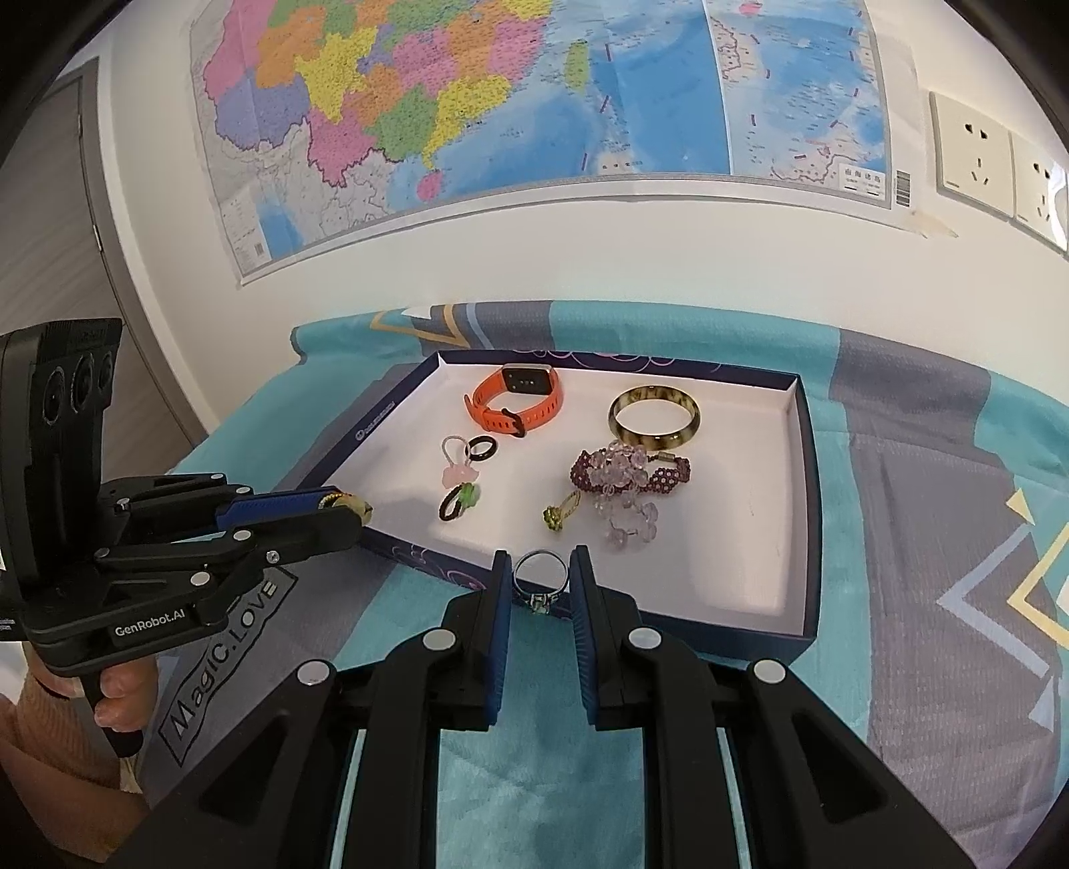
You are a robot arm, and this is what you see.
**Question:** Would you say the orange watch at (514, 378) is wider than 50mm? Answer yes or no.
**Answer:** Yes

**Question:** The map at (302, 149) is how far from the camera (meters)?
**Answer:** The map at (302, 149) is at a depth of 0.334m.

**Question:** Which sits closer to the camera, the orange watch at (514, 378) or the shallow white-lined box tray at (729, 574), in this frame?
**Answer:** Between the shallow white-lined box tray at (729, 574) and the orange watch at (514, 378), the nearer to the camera turns out to be the shallow white-lined box tray.

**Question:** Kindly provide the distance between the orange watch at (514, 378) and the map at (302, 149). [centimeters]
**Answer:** The vector from the orange watch at (514, 378) to the map at (302, 149) has a length of 42.4cm.

